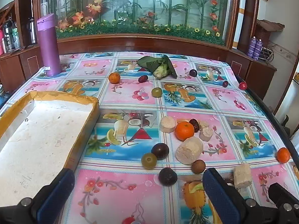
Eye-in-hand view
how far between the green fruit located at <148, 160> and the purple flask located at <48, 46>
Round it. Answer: 0.48 m.
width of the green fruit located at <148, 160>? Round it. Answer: 0.02 m.
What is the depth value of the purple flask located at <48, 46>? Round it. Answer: 0.40 m.
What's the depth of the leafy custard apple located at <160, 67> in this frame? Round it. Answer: 0.43 m.
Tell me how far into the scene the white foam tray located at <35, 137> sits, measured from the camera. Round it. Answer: 0.25 m.
